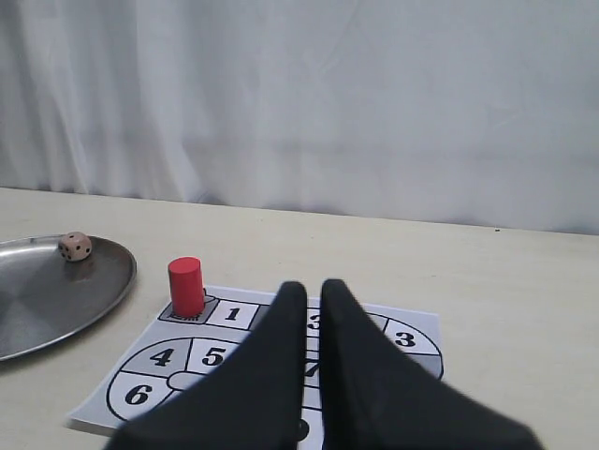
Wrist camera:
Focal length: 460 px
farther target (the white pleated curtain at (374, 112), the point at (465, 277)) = the white pleated curtain at (374, 112)
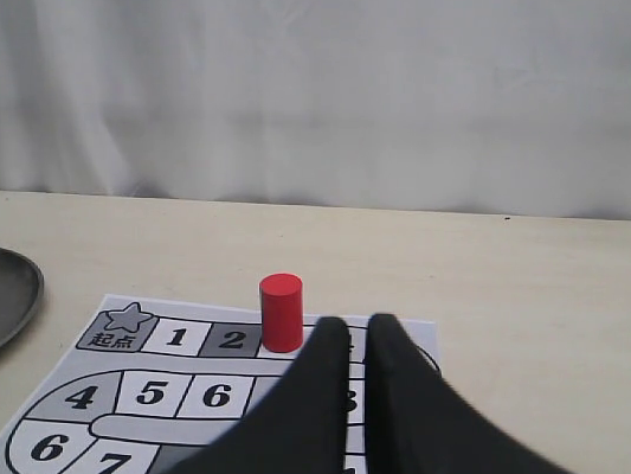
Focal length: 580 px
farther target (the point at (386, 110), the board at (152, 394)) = the point at (386, 110)
